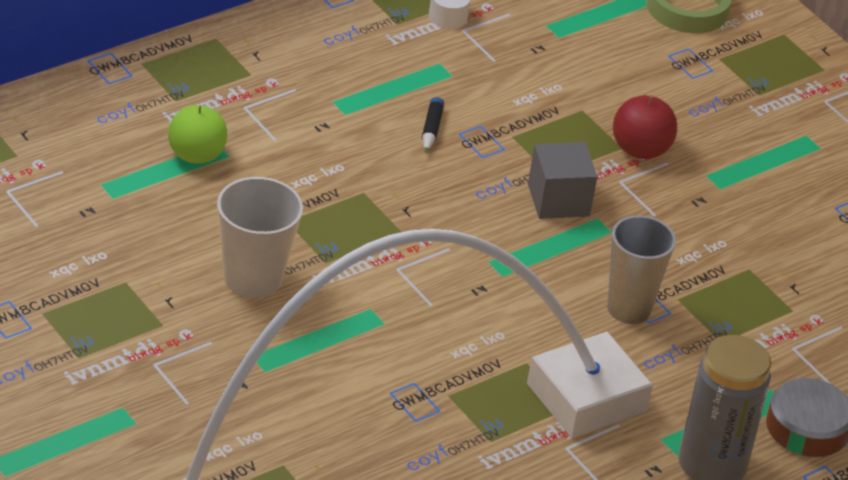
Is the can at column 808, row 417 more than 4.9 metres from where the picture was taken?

No

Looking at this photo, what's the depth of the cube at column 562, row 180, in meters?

About 3.36 metres

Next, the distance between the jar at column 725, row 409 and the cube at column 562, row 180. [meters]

About 0.41 metres

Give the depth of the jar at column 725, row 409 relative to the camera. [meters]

About 3.05 metres

